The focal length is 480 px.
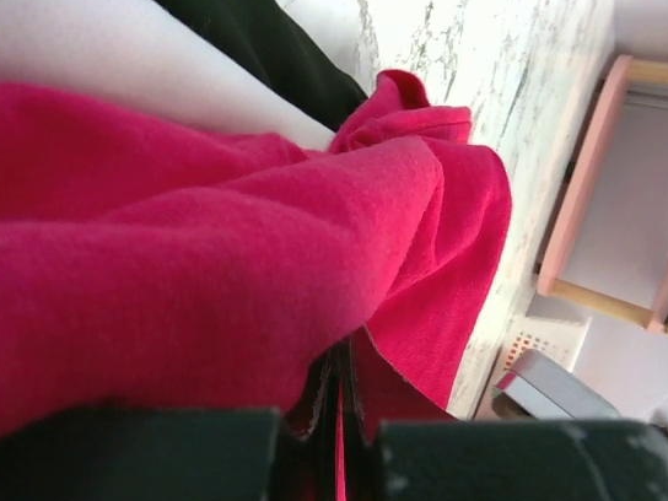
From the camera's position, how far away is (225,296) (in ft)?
0.26

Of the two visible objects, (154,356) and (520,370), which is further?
(520,370)

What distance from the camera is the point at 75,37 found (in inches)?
4.00

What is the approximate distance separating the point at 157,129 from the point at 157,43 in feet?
0.07

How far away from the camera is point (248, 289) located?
0.265 feet

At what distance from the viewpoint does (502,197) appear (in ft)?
0.61

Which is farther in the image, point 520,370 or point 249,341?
point 520,370

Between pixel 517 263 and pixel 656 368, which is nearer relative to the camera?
pixel 517 263

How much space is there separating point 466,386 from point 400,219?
0.56 meters

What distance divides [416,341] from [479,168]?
6.9 cm

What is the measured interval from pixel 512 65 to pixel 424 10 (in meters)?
0.17

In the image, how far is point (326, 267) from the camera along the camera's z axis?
3.70 inches

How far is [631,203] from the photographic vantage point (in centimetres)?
82.1

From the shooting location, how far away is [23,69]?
0.10 metres

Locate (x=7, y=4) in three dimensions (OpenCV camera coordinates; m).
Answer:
(-0.061, -0.046, 0.092)

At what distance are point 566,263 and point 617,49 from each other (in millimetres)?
356

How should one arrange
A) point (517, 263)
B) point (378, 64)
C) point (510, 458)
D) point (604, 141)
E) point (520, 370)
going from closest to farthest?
1. point (510, 458)
2. point (520, 370)
3. point (378, 64)
4. point (517, 263)
5. point (604, 141)

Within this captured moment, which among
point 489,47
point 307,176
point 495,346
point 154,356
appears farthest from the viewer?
point 495,346

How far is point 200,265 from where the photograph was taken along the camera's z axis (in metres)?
0.08

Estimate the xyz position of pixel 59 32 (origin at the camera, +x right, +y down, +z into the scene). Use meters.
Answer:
(-0.056, -0.044, 0.099)

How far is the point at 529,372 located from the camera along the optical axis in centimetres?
18.6

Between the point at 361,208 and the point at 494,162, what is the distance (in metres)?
0.10

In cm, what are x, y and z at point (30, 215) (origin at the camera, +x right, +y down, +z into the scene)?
(-5.9, -0.7, 9.4)
